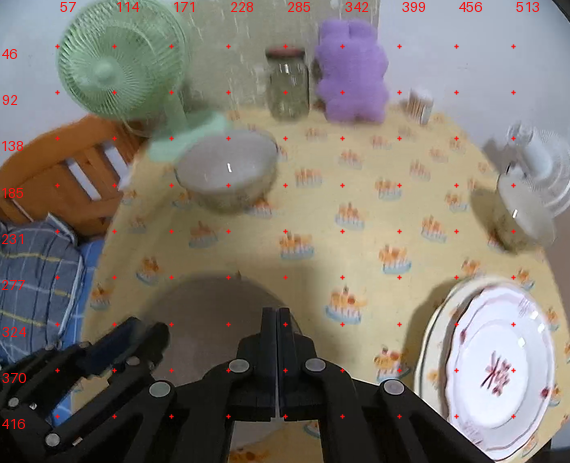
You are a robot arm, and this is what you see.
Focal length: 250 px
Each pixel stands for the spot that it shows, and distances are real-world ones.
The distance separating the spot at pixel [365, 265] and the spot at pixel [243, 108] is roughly 431 mm.
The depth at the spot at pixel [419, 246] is 273 mm.
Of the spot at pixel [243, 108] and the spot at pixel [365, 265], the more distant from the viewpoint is the spot at pixel [243, 108].
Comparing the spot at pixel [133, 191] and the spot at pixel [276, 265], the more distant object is the spot at pixel [133, 191].
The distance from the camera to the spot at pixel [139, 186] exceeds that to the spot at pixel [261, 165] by 52 mm.
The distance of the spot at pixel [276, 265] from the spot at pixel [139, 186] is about 284 mm.
